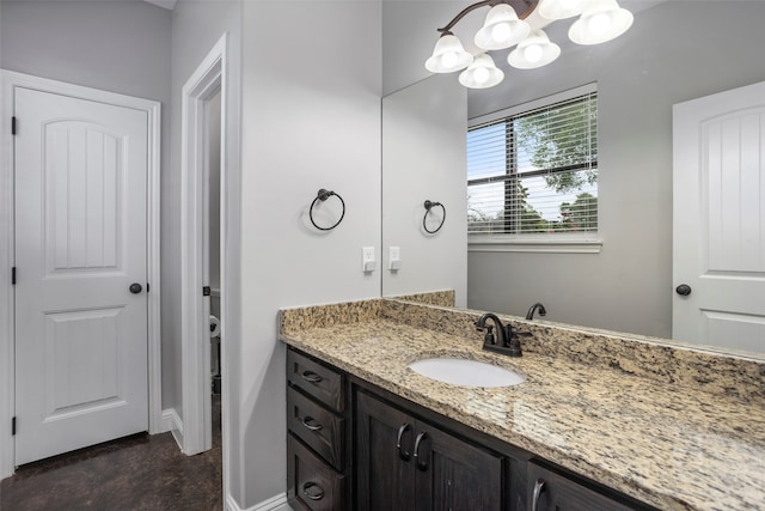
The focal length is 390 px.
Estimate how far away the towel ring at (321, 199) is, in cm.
175.5
